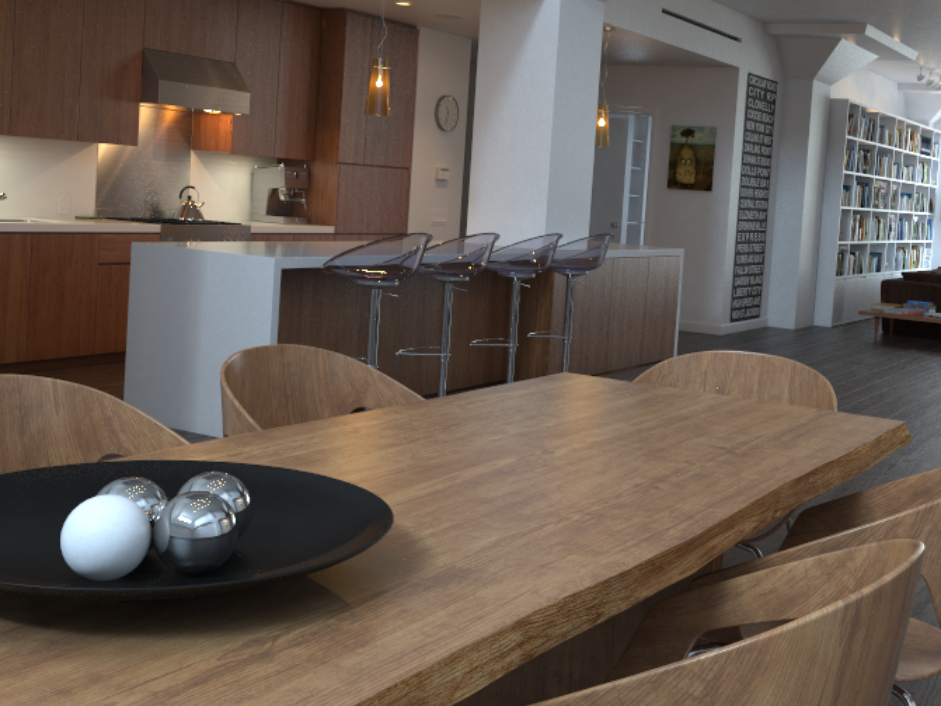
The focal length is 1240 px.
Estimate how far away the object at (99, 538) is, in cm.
147.4
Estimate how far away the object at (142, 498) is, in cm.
157.6
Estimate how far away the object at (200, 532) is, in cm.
151.1
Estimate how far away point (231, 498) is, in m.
1.562
